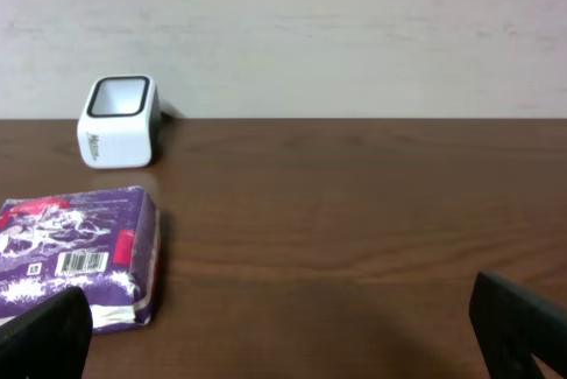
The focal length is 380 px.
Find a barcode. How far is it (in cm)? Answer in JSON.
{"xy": [79, 261], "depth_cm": 25.7}
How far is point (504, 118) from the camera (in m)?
0.596
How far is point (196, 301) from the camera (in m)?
0.299
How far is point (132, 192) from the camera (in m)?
0.332
